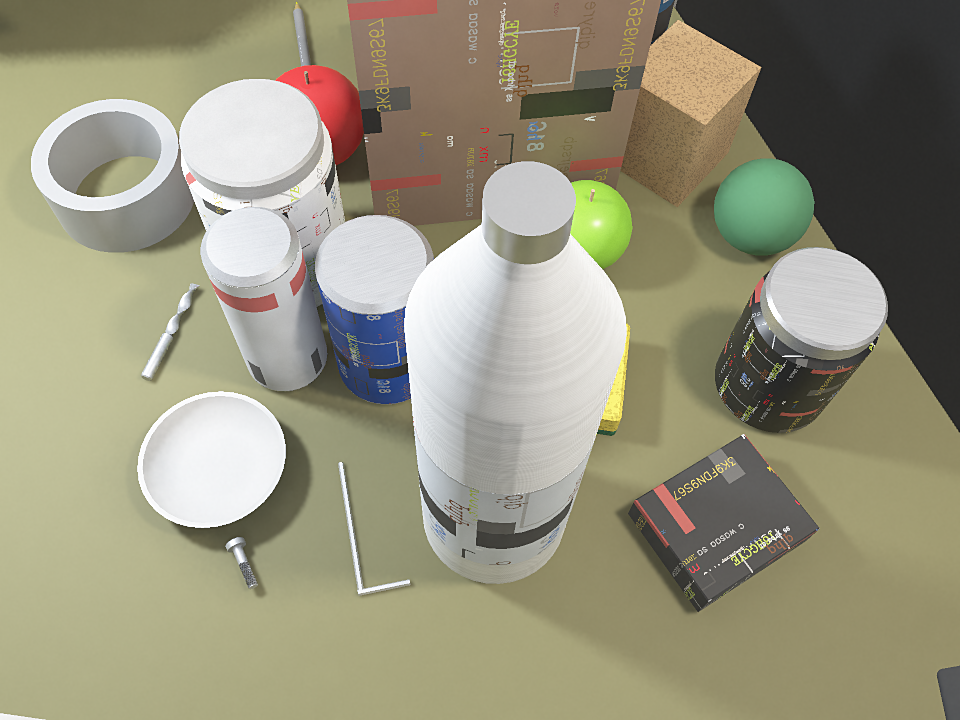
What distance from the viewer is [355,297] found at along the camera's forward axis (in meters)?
0.501

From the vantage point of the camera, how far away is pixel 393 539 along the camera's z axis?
0.564 m

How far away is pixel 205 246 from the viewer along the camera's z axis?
1.642 feet

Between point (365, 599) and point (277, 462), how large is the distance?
99mm

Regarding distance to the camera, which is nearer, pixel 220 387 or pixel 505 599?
pixel 505 599

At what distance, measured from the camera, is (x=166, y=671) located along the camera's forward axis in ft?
1.722

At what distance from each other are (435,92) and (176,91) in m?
0.276

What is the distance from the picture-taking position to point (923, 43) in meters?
0.845

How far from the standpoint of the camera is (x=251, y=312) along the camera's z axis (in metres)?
0.516

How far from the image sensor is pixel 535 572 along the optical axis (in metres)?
0.556

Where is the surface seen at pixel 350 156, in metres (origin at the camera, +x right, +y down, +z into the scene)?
(-0.098, -0.154, 0.702)

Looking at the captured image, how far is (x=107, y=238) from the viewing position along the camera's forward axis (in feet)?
2.106

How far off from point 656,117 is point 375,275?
24.8cm

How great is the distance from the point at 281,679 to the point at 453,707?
9.8 centimetres

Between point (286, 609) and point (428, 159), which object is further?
point (428, 159)

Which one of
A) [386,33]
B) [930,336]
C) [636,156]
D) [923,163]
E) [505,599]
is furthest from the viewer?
[930,336]

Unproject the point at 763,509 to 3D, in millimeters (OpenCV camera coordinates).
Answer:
(168, 88, 550)
